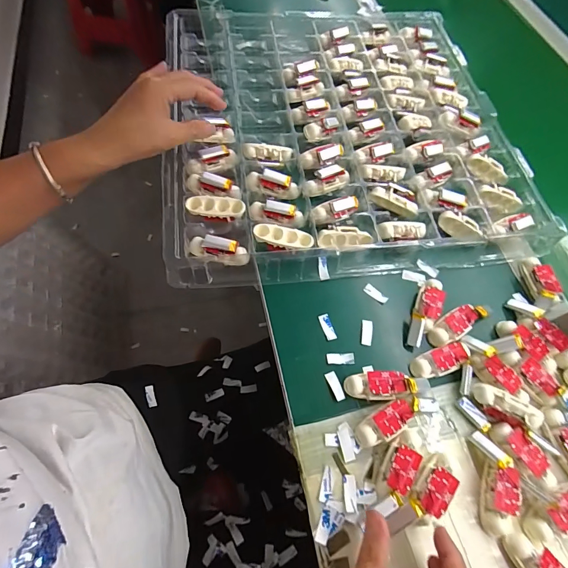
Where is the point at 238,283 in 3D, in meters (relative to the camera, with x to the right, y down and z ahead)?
(-0.049, -0.001, 0.379)

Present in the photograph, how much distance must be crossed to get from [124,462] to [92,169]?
0.967 ft

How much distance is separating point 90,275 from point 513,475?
41.09 inches

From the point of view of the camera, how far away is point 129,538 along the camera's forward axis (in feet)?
1.042

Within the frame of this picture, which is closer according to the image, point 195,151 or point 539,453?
point 539,453

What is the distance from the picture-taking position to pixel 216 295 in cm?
118.0

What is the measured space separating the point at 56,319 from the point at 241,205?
0.674 m

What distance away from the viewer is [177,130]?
363mm

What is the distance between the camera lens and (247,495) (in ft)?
1.832

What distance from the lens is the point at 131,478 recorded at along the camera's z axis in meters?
0.355

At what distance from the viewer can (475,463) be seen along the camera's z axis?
0.325 meters

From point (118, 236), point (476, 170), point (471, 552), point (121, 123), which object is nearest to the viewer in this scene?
point (471, 552)

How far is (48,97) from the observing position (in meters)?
1.531

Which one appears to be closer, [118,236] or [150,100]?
[150,100]

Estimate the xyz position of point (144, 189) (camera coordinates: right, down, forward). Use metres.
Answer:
(-0.538, -0.367, 1.343)

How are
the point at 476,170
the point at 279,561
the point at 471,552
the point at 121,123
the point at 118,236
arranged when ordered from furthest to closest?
the point at 118,236, the point at 476,170, the point at 279,561, the point at 121,123, the point at 471,552

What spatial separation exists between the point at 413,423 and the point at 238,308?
0.875 m

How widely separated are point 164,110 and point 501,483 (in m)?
0.464

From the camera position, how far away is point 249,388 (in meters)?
0.523

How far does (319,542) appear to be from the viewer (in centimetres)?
28.6

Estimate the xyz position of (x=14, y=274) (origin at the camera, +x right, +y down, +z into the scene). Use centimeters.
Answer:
(-57.7, -2.1, 75.2)

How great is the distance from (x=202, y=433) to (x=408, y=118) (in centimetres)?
50.4
